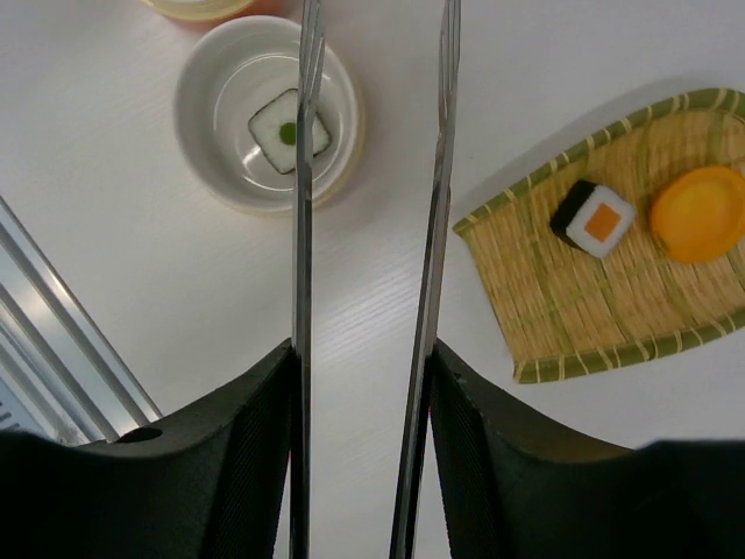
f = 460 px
Does the sushi roll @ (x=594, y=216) come after or before the image centre in a right-to-left scan?
A) after
B) before
B
Pulling the sushi roll toward the side edge of the photo it's farthest from: left or right?
A) right
B) left
B
